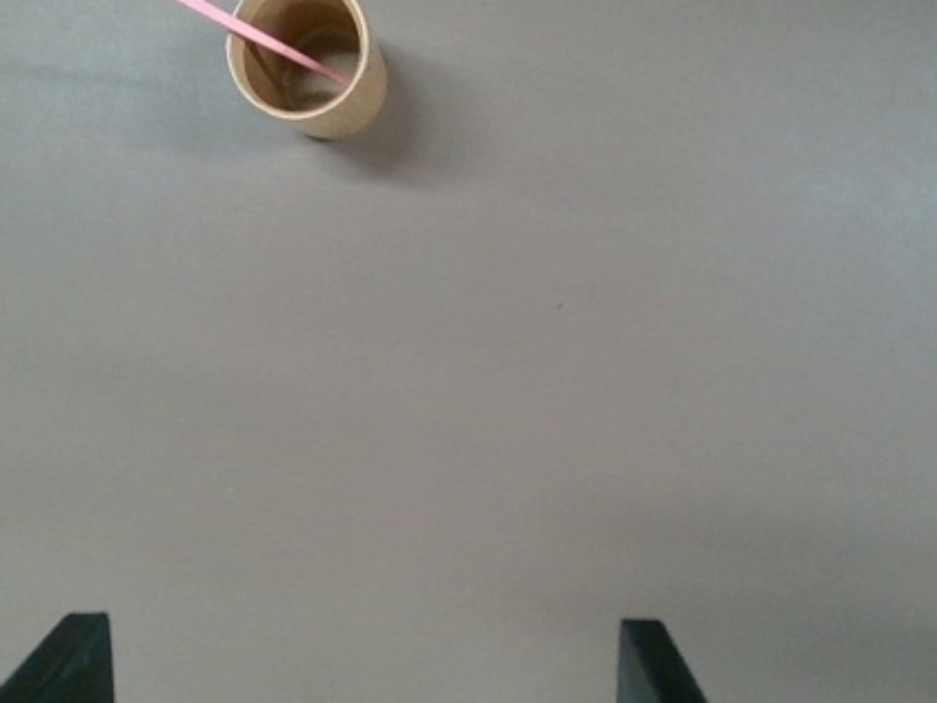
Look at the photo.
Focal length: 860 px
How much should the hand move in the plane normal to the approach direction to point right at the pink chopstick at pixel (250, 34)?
Left 8.6 centimetres, then up 18.4 centimetres
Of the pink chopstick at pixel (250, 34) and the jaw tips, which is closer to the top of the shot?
The pink chopstick at pixel (250, 34)
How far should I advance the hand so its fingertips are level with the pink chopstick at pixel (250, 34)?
33.8 centimetres
